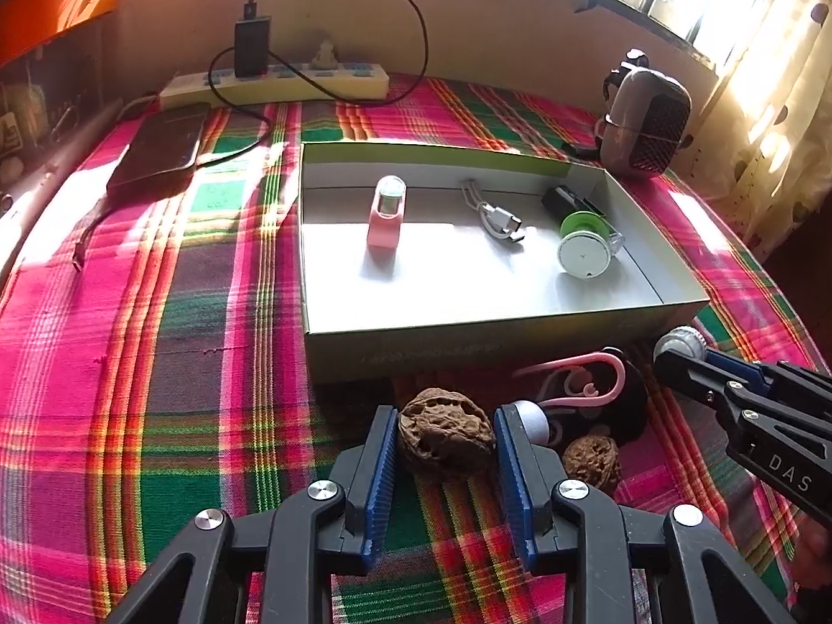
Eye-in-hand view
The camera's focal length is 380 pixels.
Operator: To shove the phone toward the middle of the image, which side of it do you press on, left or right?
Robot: left
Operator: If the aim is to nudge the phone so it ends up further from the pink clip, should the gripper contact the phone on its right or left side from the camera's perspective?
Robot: right
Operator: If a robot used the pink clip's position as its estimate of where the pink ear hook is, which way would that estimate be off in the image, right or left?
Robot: left
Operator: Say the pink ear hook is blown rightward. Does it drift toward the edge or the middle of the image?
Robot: the edge
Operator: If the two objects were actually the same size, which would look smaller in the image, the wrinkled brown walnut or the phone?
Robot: the phone
